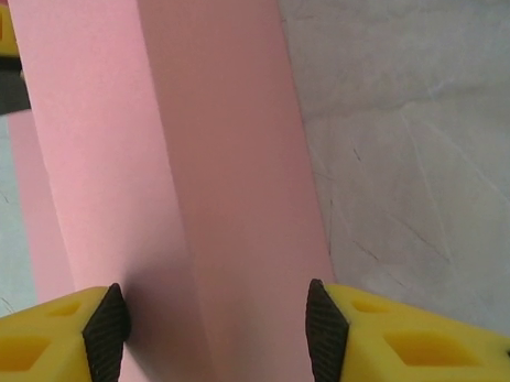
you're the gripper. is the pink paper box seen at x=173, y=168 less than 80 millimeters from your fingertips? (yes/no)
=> yes
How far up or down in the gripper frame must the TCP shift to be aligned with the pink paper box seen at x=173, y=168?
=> up by 31 millimeters
